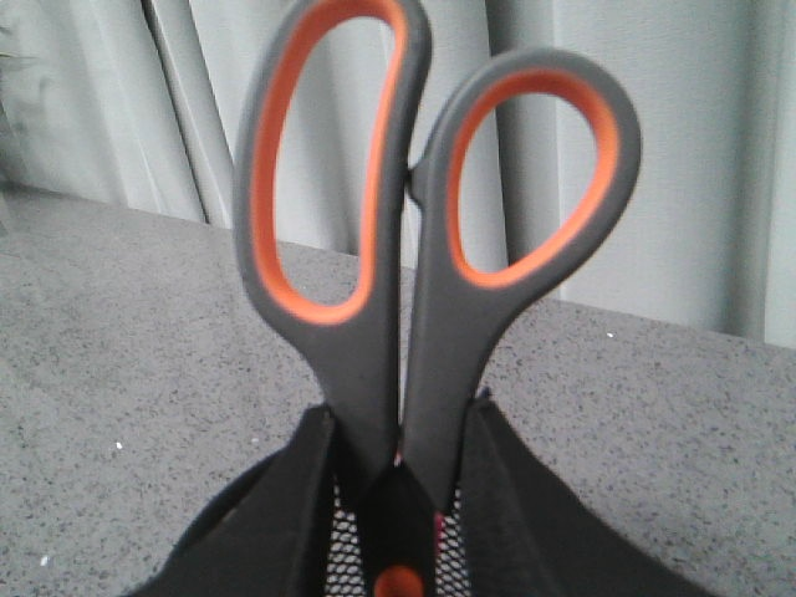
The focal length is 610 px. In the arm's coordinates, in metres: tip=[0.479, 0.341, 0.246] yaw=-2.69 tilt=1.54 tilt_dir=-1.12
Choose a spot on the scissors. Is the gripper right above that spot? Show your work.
Scissors: at (435, 292)
Going straight down, the gripper lands at: (406, 451)
Error right in the image ≈ 0.010 m
Error up in the image ≈ 0.012 m
Image right, in the arm's axes = (cos(yaw), sin(yaw)) = (cos(-2.69), sin(-2.69)) = (-0.900, -0.436)
Image up, in the arm's axes = (-sin(yaw), cos(yaw)) = (0.436, -0.900)
Move = error right · image right + error up · image up = 0.010 · (-0.900, -0.436) + 0.012 · (0.436, -0.900) = (-0.004, -0.015) m
Goal = tip + move = (0.479, 0.341) + (-0.004, -0.015) = (0.475, 0.326) m
Distance to move = √((-0.004)² + (-0.015)²) = 0.016 m
Lined up (within 0.02 m)? 0.016 < 0.02, so yes
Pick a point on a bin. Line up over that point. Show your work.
Bin: at (450, 564)
Going straight down, the gripper lands at: (406, 451)
Error right in the image ≈ 0.005 m
Error up in the image ≈ 0.008 m, after correcting for the viewing angle (in raw pixels, the point is below the landing spot)
Image right, in the arm's axes = (cos(yaw), sin(yaw)) = (cos(-2.69), sin(-2.69)) = (-0.900, -0.436)
Image up, in the arm's axes = (-sin(yaw), cos(yaw)) = (0.436, -0.900)
Move = error right · image right + error up · image up = 0.005 · (-0.900, -0.436) + 0.008 · (0.436, -0.900) = (-0.001, -0.009) m
Goal = tip + move = (0.479, 0.341) + (-0.001, -0.009) = (0.478, 0.332) m
Distance to move = √((-0.001)² + (-0.009)²) = 0.009 m
Lined up to begin with (within 0.02 m)? 0.009 < 0.02, so yes
